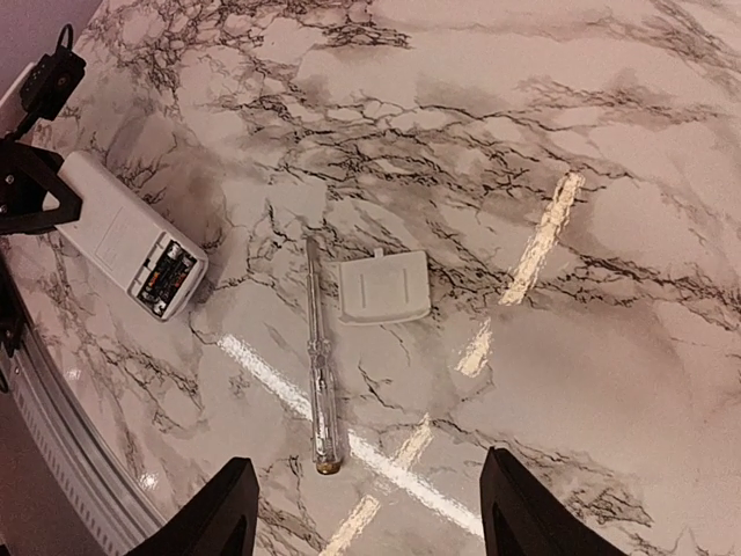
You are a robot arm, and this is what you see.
**If someone who confuses left with right were asked to point at the object on the left here, which would they point at, the batteries at <169, 278> or the rod at <320, 359>?**
The rod.

**Of the rod at <320, 359> and the batteries at <169, 278>, how many sit further right in the photo than the batteries at <169, 278>: one or none?**
One.

